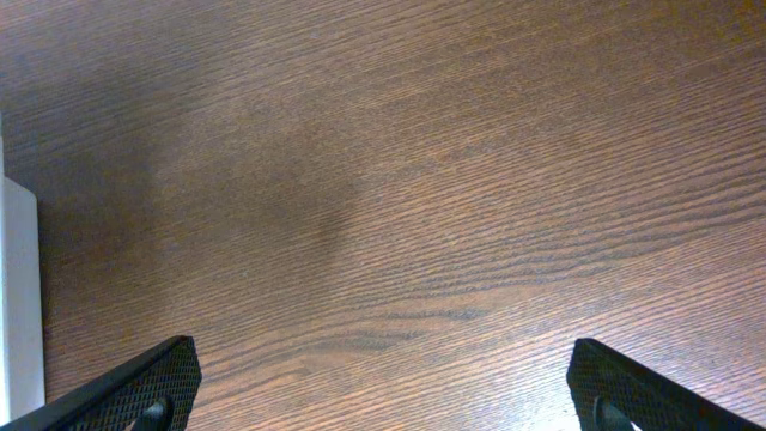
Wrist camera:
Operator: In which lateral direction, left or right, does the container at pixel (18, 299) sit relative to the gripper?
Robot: left
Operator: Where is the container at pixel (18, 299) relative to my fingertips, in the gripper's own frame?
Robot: left 18.8 cm, down 5.2 cm and forward 9.0 cm
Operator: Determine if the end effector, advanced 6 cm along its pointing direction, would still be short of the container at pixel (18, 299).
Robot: yep
